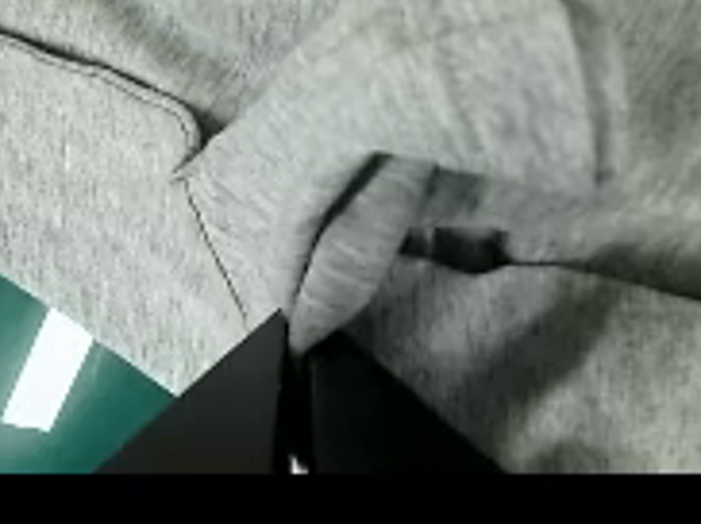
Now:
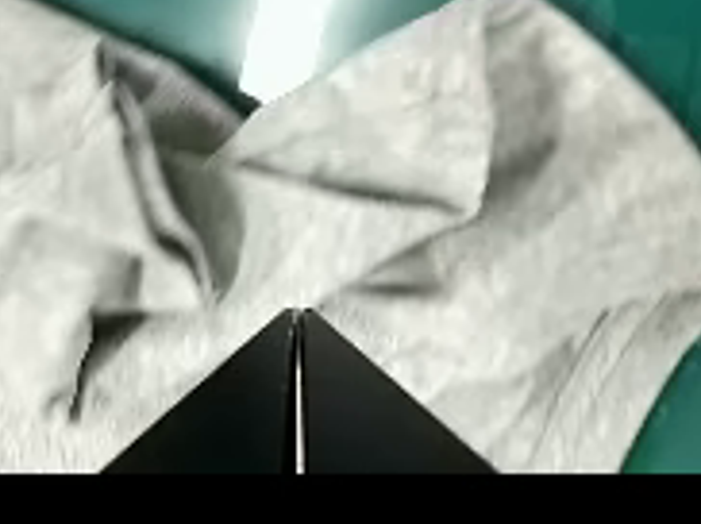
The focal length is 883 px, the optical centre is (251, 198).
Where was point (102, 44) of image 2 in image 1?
out of view
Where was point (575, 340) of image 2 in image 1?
out of view
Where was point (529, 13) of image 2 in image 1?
out of view
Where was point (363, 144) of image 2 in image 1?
out of view
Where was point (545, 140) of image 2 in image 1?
out of view
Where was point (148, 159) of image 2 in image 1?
out of view
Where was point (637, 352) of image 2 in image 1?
out of view
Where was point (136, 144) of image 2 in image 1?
out of view
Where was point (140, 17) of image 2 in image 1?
out of view
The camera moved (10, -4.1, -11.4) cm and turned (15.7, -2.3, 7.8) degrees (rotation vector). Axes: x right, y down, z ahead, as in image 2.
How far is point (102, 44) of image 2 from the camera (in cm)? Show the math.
Match in image 1: out of view, so can't triangulate
Depth ~ 25.8 cm
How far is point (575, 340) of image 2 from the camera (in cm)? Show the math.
Match in image 1: out of view, so can't triangulate
Depth ~ 23.0 cm
